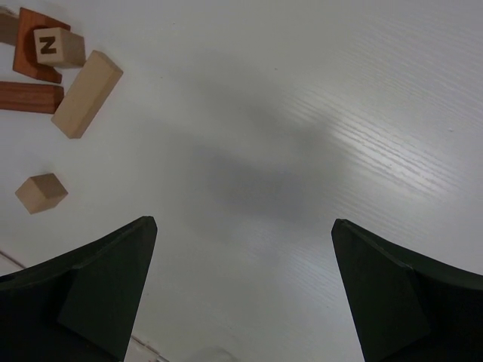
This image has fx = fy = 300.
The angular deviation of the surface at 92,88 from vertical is 87 degrees.
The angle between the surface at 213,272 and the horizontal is 0 degrees.
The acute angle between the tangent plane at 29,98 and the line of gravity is 90 degrees.
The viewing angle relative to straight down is 17 degrees.
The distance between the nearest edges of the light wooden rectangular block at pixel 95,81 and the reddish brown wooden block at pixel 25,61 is 21 millimeters.
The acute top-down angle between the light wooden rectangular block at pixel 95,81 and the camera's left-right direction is 49 degrees.
